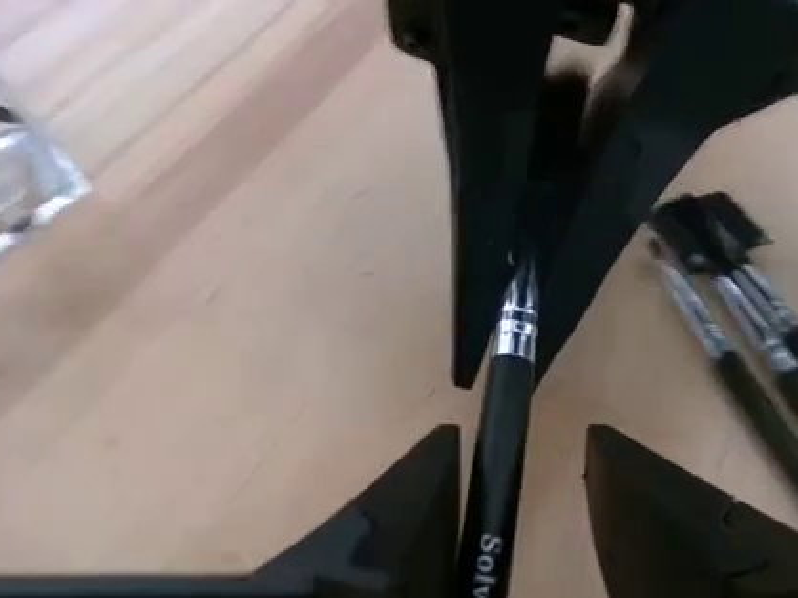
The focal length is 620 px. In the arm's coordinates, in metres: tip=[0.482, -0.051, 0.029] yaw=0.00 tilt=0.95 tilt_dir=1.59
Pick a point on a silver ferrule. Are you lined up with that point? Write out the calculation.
Silver ferrule: at (518, 312)
Where the gripper would land, going straight down: (528, 457)
Offset right in the picture ≈ -0.001 m
Offset up in the picture ≈ 0.026 m
Picture right, in the arm's axes = (cos(yaw), sin(yaw)) = (cos(0.00), sin(0.00)) = (1.000, 0.000)
Picture up, in the arm's axes = (-sin(yaw), cos(yaw)) = (0.000, 1.000)
Move = offset right × picture right + offset up × picture up = -0.001 × (1.000, 0.000) + 0.026 × (0.000, 1.000) = (-0.001, 0.026) m
Target = tip + move = (0.482, -0.051) + (-0.001, 0.026) = (0.481, -0.025) m
Distance to move = √((-0.001)² + 0.026²) = 0.026 m
Lined up (within 0.02 m)? 0.026 ≥ 0.02, so no
